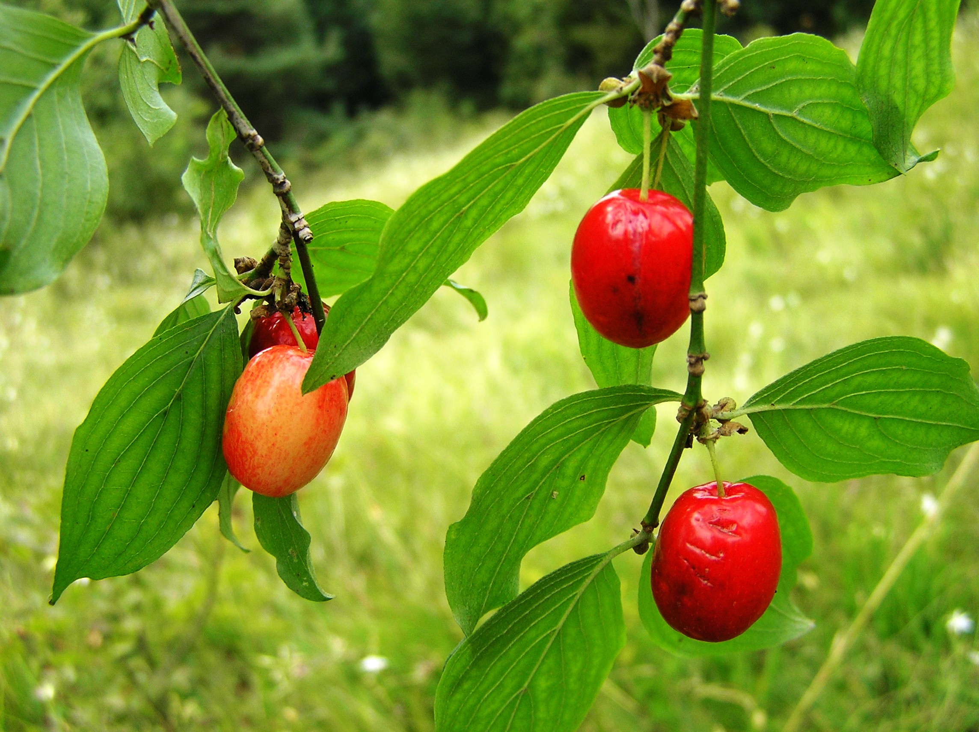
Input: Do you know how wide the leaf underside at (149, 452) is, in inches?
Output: 0.7
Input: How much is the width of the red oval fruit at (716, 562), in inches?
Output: 0.6
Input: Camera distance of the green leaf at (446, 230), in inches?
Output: 4.7
